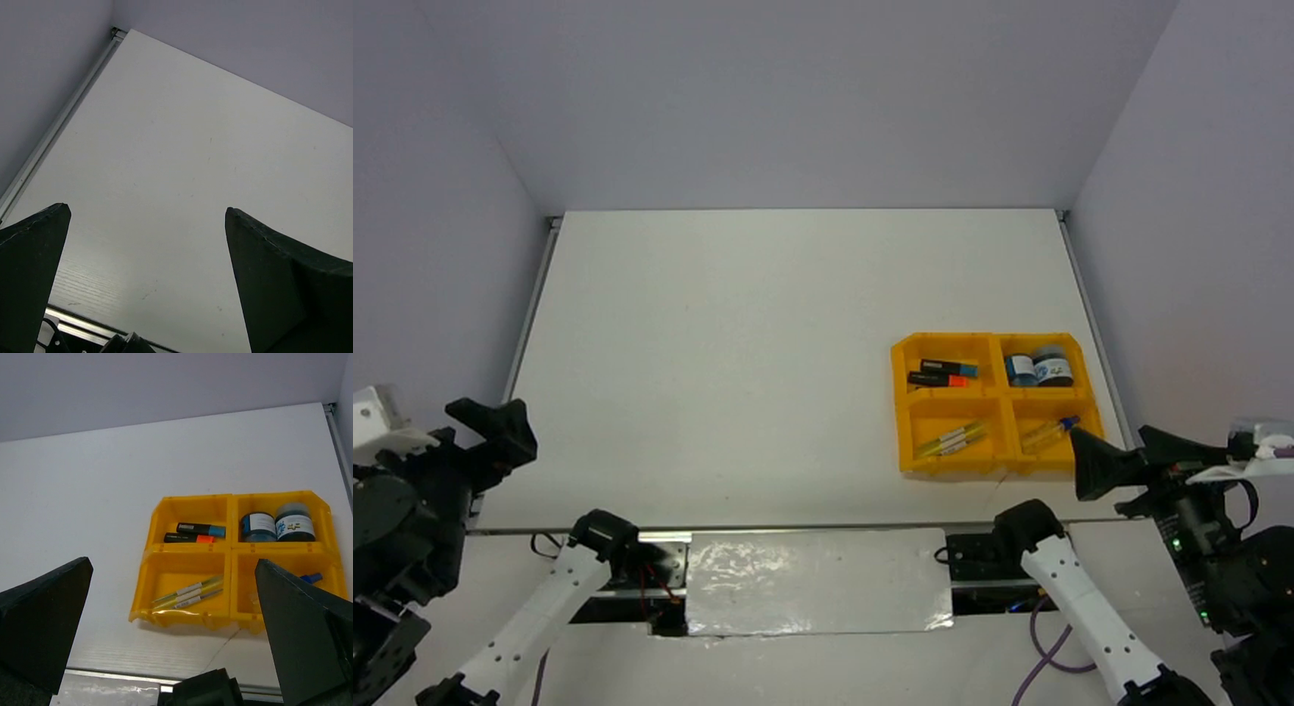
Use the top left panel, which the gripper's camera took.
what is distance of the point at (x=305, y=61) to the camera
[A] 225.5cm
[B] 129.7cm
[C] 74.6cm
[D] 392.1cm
[C]
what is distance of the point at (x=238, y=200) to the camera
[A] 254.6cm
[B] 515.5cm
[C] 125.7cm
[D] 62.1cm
[D]
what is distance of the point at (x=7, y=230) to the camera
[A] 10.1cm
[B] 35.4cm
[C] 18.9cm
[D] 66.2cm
[A]
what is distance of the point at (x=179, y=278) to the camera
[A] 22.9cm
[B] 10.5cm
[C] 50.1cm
[C]
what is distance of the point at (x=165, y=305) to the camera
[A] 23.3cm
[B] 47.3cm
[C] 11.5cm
[B]
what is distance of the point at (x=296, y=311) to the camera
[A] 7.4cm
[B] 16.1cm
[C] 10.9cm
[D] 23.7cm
[A]
